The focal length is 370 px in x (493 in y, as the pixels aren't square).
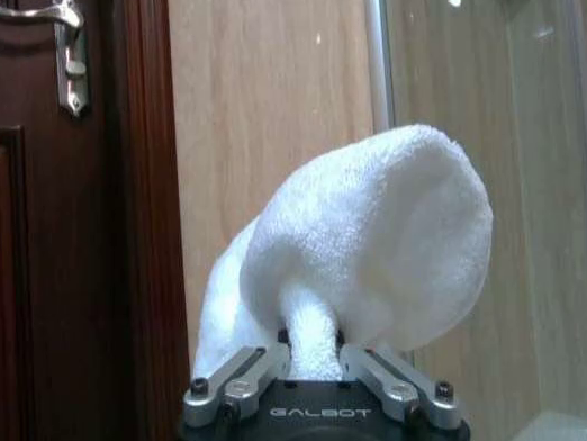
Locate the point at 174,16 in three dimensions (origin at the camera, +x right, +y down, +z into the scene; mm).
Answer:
(-197, -255, 608)

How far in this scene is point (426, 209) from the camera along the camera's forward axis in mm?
204

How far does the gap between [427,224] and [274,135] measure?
1.743 ft

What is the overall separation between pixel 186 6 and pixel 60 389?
1.653ft

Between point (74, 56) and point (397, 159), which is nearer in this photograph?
point (397, 159)

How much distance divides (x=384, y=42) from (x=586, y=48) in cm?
85.4

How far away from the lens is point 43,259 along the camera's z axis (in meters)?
0.560

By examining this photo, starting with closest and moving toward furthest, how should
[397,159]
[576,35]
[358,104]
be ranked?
[397,159]
[358,104]
[576,35]

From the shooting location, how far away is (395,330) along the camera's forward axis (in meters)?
0.216

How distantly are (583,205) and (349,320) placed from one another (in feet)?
4.639

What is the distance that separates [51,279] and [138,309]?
14.8 cm

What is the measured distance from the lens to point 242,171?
2.180 ft

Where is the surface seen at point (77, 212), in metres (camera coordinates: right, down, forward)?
(-0.348, -0.010, 0.588)

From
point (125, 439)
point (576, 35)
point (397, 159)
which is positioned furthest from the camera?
point (576, 35)

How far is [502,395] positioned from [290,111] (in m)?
0.986

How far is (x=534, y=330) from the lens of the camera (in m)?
1.355

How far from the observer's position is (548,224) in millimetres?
1320

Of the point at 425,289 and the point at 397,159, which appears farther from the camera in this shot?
the point at 425,289

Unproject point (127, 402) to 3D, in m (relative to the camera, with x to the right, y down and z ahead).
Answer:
(-0.254, 0.208, 0.561)

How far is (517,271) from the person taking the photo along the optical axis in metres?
1.324

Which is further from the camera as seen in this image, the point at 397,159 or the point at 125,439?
the point at 125,439

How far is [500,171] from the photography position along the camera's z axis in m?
1.309

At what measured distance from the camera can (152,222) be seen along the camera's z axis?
551mm
